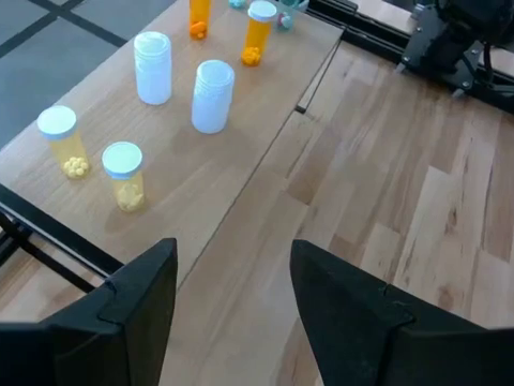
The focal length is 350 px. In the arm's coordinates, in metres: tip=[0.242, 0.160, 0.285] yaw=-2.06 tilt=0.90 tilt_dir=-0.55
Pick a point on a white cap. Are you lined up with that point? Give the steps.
White cap: at (122, 156)
Spot straight below the gripper: (195, 362)
Offset right in the image ≈ -0.062 m
Offset up in the image ≈ 0.104 m
Image right, in the arm's axes = (cos(yaw), sin(yaw)) = (cos(-2.06), sin(-2.06)) = (-0.470, -0.883)
Image up, in the arm's axes = (-sin(yaw), cos(yaw)) = (0.883, -0.470)
Move = offset right × image right + offset up × image up = -0.062 × (-0.470, -0.883) + 0.104 × (0.883, -0.470) = (0.121, 0.006) m
Goal = tip + move = (0.242, 0.160) + (0.121, 0.006) = (0.363, 0.166) m
Distance to move = √(0.121² + 0.006²) = 0.121 m
Lined up (within 0.02 m)? 0.121 ≥ 0.02, so no
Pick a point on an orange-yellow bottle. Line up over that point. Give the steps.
Orange-yellow bottle: at (198, 33)
Spot straight below the gripper: (195, 362)
Offset right in the image ≈ -0.012 m
Offset up in the image ≈ 0.323 m
Image right, in the arm's axes = (cos(yaw), sin(yaw)) = (cos(-2.06), sin(-2.06)) = (-0.470, -0.883)
Image up, in the arm's axes = (-sin(yaw), cos(yaw)) = (0.883, -0.470)
Move = offset right × image right + offset up × image up = -0.012 × (-0.470, -0.883) + 0.323 × (0.883, -0.470) = (0.291, -0.141) m
Goal = tip + move = (0.242, 0.160) + (0.291, -0.141) = (0.533, 0.019) m
Distance to move = √(0.291² + (-0.141)²) = 0.323 m
Lined up before moving (within 0.02 m)? 0.323 ≥ 0.02, so no
